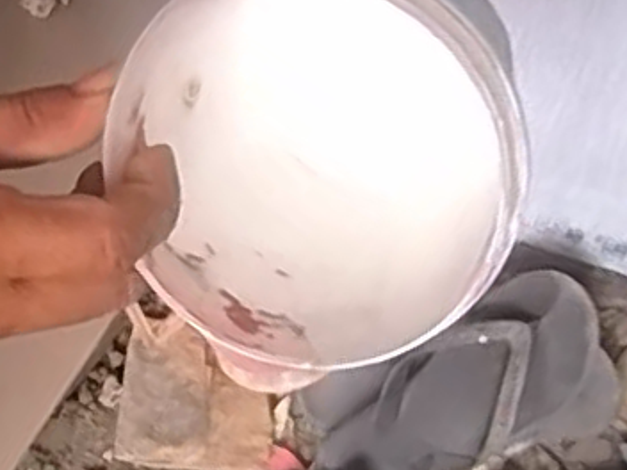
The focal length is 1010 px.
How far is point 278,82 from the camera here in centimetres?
39.9

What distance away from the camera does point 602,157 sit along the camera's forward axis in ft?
2.71

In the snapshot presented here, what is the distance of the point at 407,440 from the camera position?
33.16 inches

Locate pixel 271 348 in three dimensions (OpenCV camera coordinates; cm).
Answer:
(-1.3, 3.4, 30.5)

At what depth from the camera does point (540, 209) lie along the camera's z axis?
35.21 inches

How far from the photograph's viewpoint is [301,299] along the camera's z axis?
0.33 metres

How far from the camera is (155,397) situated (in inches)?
34.86

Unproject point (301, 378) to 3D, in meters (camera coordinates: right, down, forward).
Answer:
(-0.012, 0.126, 0.884)

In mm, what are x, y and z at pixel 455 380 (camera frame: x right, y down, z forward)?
(112, 118, 835)

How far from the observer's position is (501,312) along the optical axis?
2.794 feet

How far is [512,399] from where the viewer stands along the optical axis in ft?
2.68

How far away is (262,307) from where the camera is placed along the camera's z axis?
322mm
